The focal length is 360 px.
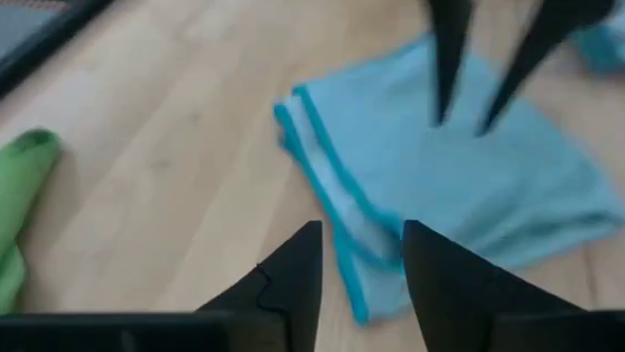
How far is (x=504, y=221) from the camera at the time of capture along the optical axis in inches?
8.59

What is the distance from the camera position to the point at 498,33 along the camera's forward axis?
0.34 meters

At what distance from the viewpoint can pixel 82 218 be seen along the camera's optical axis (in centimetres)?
26.0

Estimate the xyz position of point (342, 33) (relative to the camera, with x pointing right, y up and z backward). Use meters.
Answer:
(0.030, 0.144, -0.363)

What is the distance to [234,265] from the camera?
224 mm

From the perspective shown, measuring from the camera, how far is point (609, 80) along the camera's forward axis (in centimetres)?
28.2

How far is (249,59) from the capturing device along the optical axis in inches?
13.92

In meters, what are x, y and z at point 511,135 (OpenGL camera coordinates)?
(0.146, 0.030, -0.258)

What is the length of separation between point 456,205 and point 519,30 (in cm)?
21.7

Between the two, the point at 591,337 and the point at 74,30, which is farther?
the point at 74,30

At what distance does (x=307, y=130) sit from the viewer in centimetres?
27.9

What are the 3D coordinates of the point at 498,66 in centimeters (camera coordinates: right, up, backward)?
(16.3, 9.5, -30.7)

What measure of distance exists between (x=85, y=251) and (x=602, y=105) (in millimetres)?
387

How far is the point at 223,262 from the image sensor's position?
0.23 m

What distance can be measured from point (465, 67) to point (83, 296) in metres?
0.33

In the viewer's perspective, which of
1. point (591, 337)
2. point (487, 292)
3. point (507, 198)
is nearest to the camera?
point (591, 337)

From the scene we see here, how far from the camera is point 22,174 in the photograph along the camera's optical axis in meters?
0.26

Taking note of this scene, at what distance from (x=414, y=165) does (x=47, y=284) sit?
0.817ft

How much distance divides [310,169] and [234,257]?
0.252ft

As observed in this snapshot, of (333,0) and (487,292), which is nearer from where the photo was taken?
(487,292)

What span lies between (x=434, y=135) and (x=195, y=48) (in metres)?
0.26

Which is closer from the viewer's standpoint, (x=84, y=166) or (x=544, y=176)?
(x=544, y=176)

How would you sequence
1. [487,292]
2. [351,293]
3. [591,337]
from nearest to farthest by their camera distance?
[591,337] < [487,292] < [351,293]
